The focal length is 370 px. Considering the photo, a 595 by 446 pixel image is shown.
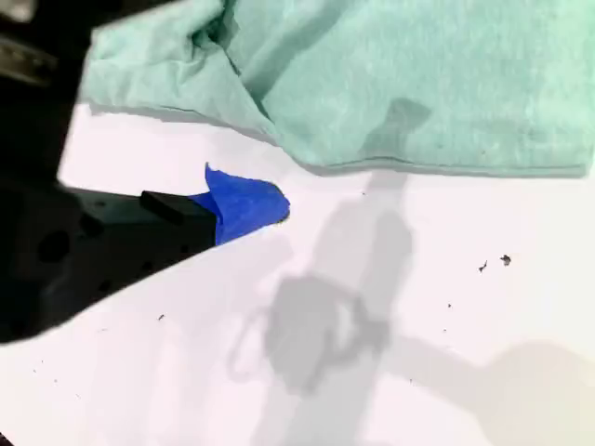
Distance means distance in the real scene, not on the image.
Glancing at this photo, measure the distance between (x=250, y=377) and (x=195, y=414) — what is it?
0.143 ft

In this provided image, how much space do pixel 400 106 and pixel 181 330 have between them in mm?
163

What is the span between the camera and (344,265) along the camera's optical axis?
160 millimetres

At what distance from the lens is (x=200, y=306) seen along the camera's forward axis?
0.663ft

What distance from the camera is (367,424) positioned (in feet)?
0.482

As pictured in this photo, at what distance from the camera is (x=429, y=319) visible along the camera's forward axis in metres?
0.139

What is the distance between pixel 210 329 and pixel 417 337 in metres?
0.110

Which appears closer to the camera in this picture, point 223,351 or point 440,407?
point 440,407

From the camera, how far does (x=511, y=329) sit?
12.5 centimetres

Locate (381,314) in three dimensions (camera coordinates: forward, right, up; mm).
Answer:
(149, 33, -35)

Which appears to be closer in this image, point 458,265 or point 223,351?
point 458,265

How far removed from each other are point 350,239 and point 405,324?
42 millimetres

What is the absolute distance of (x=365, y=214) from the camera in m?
0.156

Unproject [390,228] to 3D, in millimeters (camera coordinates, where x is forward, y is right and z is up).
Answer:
(151, 37, 0)

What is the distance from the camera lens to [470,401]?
12.9cm

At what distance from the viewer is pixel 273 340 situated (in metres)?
0.176

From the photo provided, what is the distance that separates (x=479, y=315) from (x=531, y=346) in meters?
0.018

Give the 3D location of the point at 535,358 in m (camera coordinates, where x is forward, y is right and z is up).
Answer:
(0.121, 0.078, -0.043)

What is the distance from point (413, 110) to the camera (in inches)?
5.56

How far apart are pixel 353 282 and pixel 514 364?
2.54 inches
